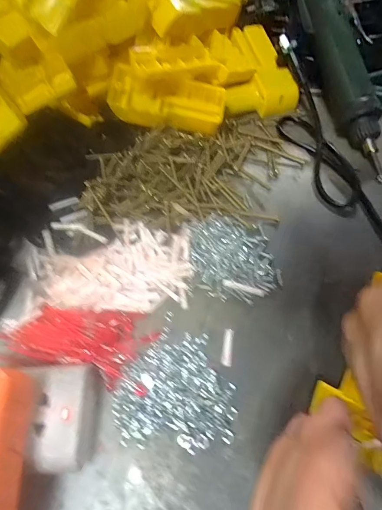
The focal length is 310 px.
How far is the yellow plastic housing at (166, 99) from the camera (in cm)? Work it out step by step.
Edges: (108, 89), (223, 118)
Actual size: about 12.4 cm
Apparent size = sqrt((223 - 108)^2 + (118 - 89)^2) = 119 px
Distance = focal length * actual size / apparent size = 310 * 12.4 / 119 = 32.3 cm
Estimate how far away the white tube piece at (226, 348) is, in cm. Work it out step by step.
Edges: (228, 328), (225, 367)
Actual size: about 3.0 cm
Apparent size = sqrt((228 - 225)^2 + (367 - 328)^2) = 39 px
Distance = focal length * actual size / apparent size = 310 * 3.0 / 39 = 23.8 cm
